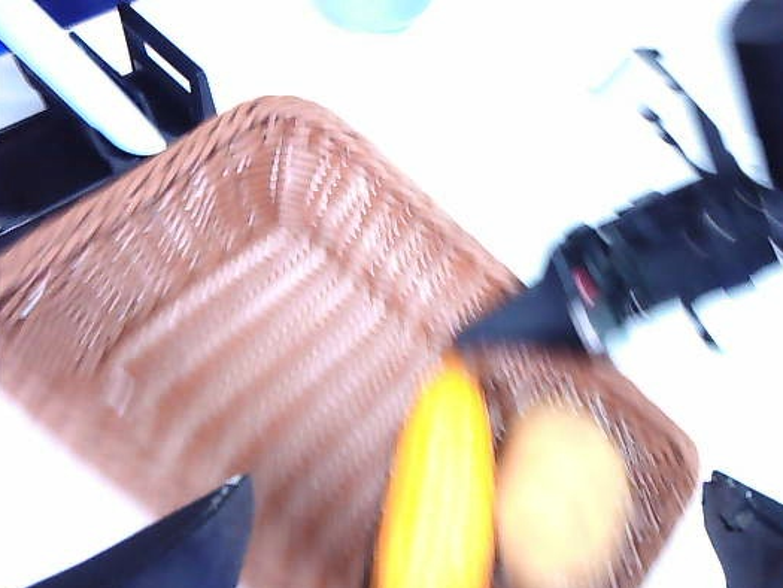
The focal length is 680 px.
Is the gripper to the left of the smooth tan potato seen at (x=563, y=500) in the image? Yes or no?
yes
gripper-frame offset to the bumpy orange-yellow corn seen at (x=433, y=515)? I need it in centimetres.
left: 2.0 centimetres, down: 9.3 centimetres, forward: 13.4 centimetres
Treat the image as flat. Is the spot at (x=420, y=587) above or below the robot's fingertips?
below
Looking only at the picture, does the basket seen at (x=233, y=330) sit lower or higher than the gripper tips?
higher
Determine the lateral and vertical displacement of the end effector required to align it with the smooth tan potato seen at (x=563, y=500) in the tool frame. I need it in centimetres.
right: 3.8 centimetres, down: 10.0 centimetres
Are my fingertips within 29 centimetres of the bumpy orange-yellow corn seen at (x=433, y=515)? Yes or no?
yes
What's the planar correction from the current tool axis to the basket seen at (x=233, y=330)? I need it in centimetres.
left: 13.7 centimetres, down: 4.5 centimetres
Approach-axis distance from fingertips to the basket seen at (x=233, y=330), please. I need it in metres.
approx. 0.243 metres
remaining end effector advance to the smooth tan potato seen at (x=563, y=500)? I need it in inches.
approx. 6.1 inches
